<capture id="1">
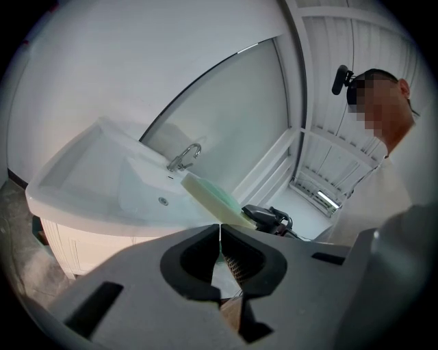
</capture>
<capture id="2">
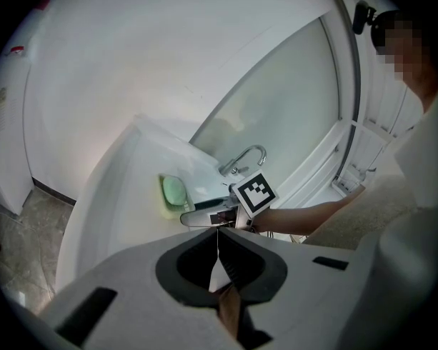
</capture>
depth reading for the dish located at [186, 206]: 23.4 centimeters.
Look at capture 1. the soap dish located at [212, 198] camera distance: 12.6 centimeters.
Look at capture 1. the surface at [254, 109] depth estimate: 102.2 centimeters.
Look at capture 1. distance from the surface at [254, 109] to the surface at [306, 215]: 419.1 centimeters.
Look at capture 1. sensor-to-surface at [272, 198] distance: 299.3 centimeters.
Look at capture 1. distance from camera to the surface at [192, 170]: 101.3 centimeters.
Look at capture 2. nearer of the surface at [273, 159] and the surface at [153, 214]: The surface at [153, 214].
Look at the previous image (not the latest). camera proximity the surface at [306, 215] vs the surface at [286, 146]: The surface at [286, 146].
